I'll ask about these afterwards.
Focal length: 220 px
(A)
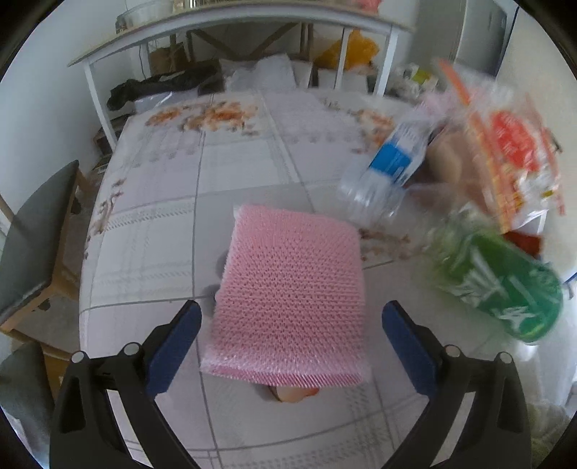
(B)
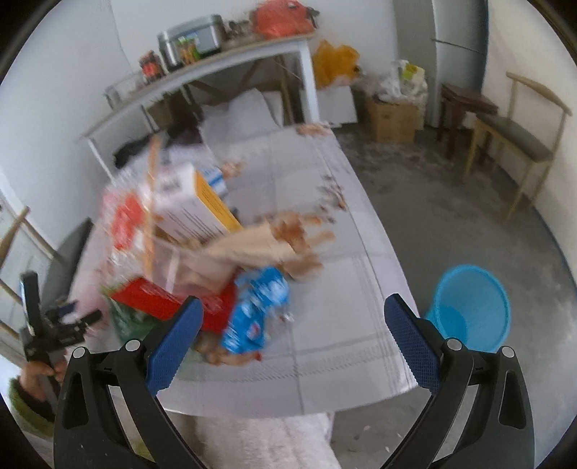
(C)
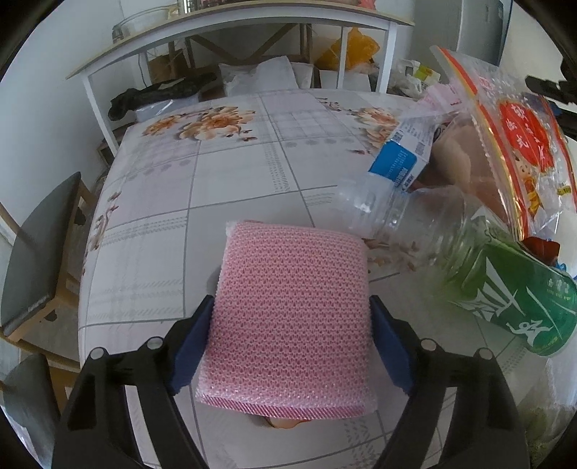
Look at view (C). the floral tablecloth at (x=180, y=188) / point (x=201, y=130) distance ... 14 centimetres
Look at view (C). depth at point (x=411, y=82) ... 100 centimetres
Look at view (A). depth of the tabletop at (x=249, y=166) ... 22 centimetres
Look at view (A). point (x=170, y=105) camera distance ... 36 centimetres
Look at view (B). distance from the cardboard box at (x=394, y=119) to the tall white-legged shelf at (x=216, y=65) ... 107 centimetres
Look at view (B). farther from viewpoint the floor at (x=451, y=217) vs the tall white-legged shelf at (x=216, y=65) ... the floor
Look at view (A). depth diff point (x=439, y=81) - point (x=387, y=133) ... 79 centimetres
